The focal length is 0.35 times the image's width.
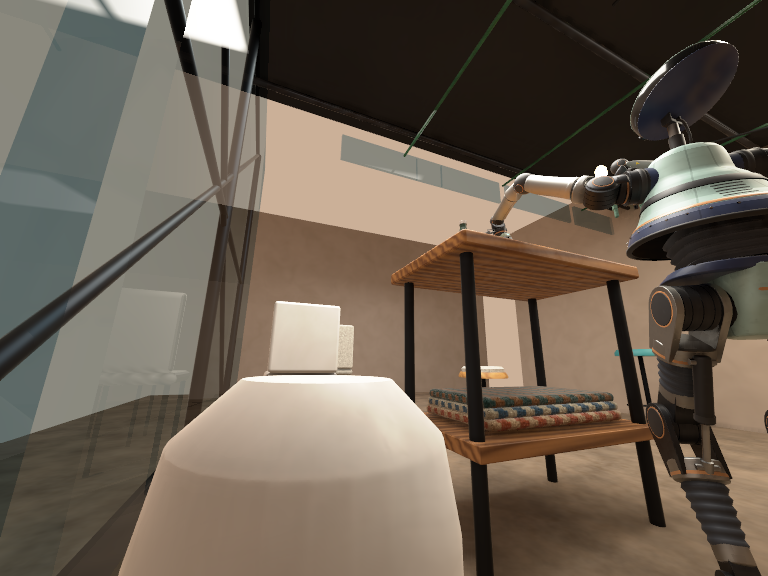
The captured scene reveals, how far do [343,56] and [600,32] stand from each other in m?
1.77

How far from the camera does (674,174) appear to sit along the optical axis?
2.968 feet

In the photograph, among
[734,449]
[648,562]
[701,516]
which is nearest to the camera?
[701,516]

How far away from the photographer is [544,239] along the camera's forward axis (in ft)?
17.13

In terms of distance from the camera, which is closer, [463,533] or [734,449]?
[463,533]

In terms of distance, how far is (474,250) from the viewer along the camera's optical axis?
1.04 meters

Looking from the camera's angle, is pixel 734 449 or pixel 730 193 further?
pixel 734 449

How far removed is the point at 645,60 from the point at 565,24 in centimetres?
81.8

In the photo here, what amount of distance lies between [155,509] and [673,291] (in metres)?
1.14

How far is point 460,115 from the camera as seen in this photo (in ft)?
8.64

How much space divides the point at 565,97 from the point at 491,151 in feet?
2.49

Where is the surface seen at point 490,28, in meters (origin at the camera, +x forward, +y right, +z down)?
(1.803, 0.660, -1.609)

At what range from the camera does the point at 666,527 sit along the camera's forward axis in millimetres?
1129

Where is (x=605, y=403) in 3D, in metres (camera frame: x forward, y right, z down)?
(1.242, 0.946, 0.493)

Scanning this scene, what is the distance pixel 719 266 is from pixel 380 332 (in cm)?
549.7

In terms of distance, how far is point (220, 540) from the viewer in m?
0.26

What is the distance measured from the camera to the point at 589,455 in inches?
79.19

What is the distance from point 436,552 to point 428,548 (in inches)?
0.65

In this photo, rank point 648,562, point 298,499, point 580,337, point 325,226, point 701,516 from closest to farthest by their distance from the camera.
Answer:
point 298,499 → point 701,516 → point 648,562 → point 580,337 → point 325,226

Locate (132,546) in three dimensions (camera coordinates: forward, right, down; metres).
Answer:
(0.309, -0.268, 0.275)

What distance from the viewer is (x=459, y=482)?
1526 mm

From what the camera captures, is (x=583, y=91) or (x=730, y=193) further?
(x=583, y=91)

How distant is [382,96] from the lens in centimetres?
245.6
